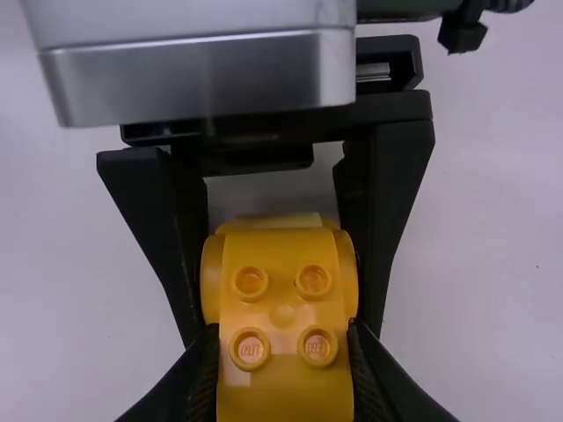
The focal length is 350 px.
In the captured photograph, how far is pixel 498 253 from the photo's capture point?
15.3 centimetres

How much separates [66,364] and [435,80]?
0.238 metres

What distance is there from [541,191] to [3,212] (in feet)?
0.868

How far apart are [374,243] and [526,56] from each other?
203mm

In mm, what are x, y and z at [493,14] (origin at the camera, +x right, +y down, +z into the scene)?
(148, -141, 240)

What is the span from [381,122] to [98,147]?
0.157 m

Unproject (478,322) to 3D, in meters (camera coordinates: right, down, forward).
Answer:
(0.080, 0.043, 0.139)

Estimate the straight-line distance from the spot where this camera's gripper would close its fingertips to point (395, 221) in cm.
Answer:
4.7

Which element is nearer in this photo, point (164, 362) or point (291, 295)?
point (291, 295)

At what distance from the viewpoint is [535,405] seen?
0.408 feet

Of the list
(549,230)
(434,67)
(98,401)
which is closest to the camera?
(98,401)

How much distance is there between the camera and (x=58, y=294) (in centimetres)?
14.7

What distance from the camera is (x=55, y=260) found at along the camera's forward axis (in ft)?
0.506

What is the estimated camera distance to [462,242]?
0.511 ft

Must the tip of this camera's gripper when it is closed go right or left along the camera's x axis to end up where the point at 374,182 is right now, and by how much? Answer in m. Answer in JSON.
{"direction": "right", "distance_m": 0.025}

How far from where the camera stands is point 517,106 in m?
0.196

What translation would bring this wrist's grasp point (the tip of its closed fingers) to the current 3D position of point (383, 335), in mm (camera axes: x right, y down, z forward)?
(39, 13, 42)

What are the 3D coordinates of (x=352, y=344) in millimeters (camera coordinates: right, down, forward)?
(16, 30, 81)

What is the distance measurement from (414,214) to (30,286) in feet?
0.577

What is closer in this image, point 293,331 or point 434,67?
point 293,331

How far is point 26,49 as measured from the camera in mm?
228

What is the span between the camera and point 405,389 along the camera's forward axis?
0.059m

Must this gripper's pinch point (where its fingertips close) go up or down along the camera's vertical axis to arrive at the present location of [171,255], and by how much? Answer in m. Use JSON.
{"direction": "up", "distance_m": 0.023}

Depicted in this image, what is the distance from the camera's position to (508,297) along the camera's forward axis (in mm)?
143

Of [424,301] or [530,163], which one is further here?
[530,163]

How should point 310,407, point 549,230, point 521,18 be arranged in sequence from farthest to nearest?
point 521,18, point 549,230, point 310,407

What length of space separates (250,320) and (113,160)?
57 millimetres
